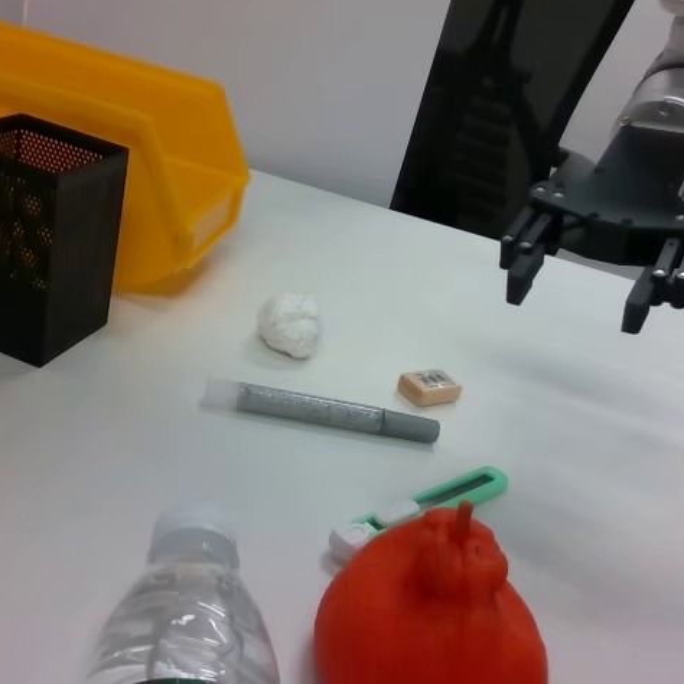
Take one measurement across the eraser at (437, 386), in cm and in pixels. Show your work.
Physical size ≈ 3.5 cm
Edges: (400, 390), (459, 385)
Apparent size = √((459 − 400)² + (390 − 385)²) = 59 px
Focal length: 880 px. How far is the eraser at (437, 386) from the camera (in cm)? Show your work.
Distance from the camera = focal length × physical size / apparent size = 880 × 3.5 / 59 = 52.2 cm
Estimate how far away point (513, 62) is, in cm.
165.8
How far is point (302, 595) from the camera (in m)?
0.360
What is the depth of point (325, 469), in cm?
44.2
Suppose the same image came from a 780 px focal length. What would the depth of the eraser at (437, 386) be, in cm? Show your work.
Distance from the camera = focal length × physical size / apparent size = 780 × 3.5 / 59 = 46.3 cm
